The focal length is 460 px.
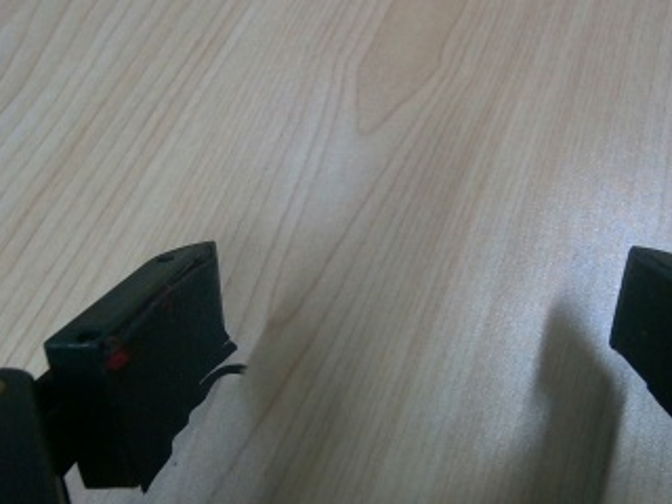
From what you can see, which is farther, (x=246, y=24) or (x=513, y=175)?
(x=246, y=24)

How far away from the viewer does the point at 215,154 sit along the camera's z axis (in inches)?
5.22

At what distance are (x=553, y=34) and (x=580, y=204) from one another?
59mm

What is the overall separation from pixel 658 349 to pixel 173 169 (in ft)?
0.406

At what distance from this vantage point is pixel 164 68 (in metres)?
0.148

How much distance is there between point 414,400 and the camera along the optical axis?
101 millimetres

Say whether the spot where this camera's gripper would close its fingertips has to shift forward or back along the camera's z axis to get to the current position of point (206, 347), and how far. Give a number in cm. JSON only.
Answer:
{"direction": "back", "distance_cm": 2.5}

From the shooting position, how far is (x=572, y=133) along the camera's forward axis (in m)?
0.121

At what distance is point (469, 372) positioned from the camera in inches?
4.00

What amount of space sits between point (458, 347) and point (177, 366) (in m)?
0.061

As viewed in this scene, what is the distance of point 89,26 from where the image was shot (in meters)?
0.159

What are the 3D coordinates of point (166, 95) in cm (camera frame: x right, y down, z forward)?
(-5.1, -4.8, 14.3)

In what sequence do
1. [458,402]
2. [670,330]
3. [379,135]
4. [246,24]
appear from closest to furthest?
[670,330]
[458,402]
[379,135]
[246,24]

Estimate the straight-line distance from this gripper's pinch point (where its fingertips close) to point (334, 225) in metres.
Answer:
0.025

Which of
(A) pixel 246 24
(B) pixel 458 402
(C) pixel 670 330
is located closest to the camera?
(C) pixel 670 330

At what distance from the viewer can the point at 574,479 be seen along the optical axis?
9.1 centimetres

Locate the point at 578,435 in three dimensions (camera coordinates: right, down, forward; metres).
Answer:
(0.052, 0.040, 0.094)

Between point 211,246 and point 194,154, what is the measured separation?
5.2 centimetres

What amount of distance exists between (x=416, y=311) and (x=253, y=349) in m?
0.040

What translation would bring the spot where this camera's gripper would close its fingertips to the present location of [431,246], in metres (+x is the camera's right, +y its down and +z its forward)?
(0.005, -0.009, 0.002)

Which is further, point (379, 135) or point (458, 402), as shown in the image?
point (379, 135)

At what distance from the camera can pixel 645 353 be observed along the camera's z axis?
7.7cm

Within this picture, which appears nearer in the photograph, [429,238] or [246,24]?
[429,238]

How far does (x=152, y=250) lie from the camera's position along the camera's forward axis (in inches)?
4.87

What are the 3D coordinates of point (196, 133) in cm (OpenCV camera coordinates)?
(-4.0, -3.4, 13.6)

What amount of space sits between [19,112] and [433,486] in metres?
0.158

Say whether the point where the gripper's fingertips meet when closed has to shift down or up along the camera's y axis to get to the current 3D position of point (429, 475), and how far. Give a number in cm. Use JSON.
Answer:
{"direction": "down", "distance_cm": 4.0}
